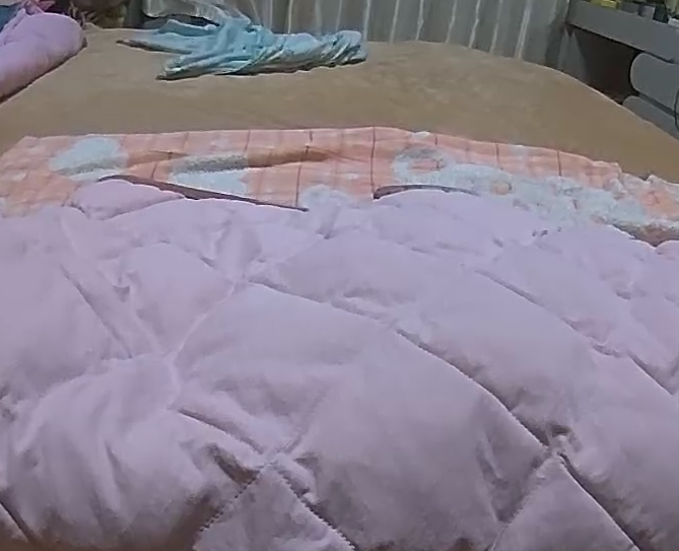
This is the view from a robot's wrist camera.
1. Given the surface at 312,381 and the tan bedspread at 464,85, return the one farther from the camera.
tan bedspread at 464,85
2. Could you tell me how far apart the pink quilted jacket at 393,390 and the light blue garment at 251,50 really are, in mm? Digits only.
1130
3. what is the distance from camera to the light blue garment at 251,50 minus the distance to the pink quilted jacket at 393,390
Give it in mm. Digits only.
991
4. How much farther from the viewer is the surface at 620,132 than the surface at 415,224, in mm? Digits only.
752
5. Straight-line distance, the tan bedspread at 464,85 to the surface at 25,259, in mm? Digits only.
1145
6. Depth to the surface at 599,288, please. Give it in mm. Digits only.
308
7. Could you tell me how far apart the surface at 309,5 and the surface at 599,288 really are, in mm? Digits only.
2672
